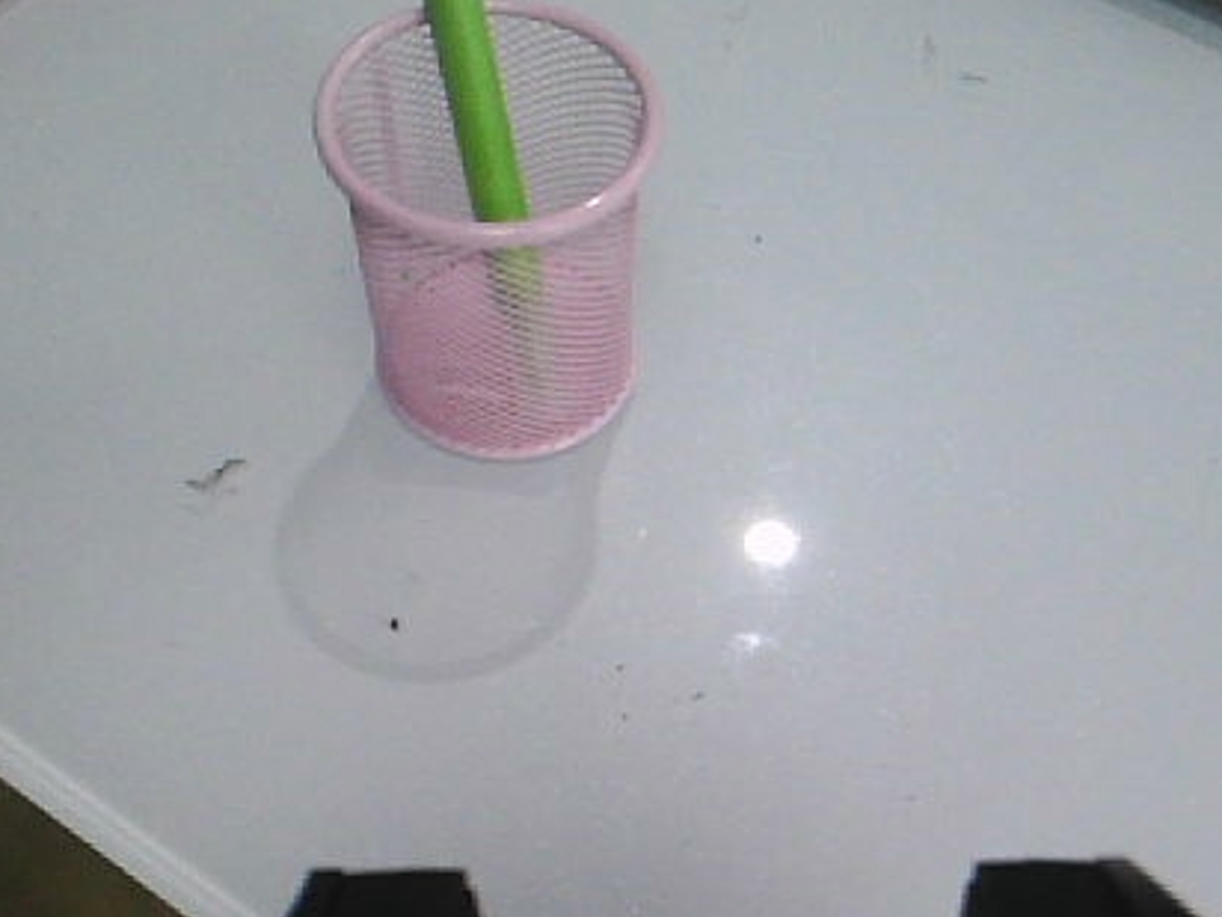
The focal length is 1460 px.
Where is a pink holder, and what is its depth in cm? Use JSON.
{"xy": [502, 319], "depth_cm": 38.8}
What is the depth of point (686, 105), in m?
0.530
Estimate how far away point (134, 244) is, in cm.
48.2
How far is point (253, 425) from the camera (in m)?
0.449
